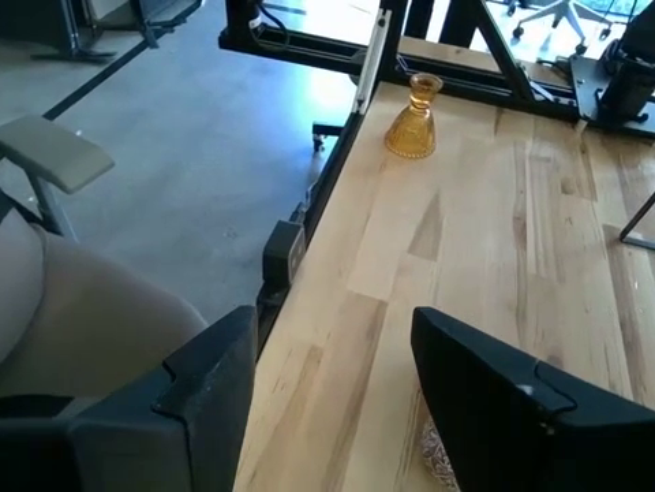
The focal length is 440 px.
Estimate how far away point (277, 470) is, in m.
0.325
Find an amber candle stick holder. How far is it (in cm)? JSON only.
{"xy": [408, 141], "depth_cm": 58.3}
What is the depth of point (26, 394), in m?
0.624
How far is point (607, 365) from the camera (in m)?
0.397
